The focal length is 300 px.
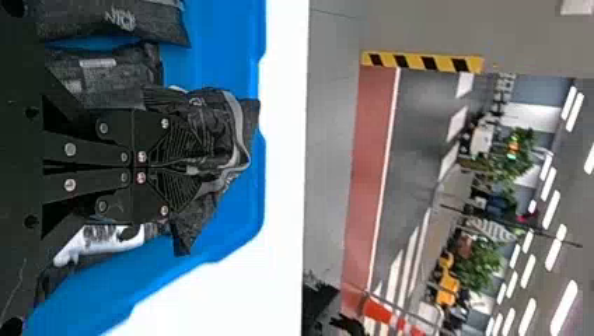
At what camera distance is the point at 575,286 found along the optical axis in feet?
17.66

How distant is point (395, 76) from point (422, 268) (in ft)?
18.86

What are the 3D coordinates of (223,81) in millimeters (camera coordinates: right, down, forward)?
(-77, -89, 315)

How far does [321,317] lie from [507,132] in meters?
9.81

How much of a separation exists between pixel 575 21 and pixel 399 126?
203.6cm

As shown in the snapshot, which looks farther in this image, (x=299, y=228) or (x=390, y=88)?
(x=390, y=88)

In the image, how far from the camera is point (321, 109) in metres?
2.02

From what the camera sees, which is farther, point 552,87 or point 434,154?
point 552,87

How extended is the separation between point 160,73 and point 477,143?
30.799 feet

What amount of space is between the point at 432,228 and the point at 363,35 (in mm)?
6172

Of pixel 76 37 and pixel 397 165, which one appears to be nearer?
pixel 76 37

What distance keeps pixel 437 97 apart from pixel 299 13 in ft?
16.26

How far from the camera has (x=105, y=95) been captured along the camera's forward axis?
227 mm

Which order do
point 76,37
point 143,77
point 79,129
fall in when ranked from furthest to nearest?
point 143,77 > point 76,37 > point 79,129

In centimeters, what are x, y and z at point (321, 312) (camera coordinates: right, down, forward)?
(15.3, 92.9, 191.7)

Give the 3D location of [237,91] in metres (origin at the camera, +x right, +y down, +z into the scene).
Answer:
(-0.062, -0.078, 0.312)

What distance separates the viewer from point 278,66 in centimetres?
42.6

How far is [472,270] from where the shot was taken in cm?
965.5

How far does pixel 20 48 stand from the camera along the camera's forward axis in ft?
0.29

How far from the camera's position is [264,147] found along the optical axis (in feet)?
1.08

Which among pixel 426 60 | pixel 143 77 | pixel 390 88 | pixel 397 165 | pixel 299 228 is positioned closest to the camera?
pixel 143 77

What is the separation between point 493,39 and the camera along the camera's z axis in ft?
5.75

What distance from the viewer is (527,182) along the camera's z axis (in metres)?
9.22
